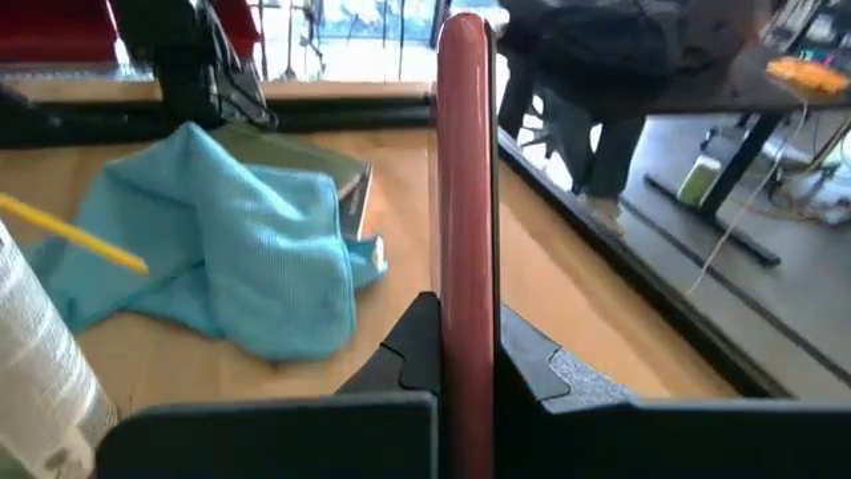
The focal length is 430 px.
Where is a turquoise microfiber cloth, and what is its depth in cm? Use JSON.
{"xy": [229, 224], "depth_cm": 31.6}
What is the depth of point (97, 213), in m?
0.331
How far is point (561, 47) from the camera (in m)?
1.027
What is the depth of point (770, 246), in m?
2.071
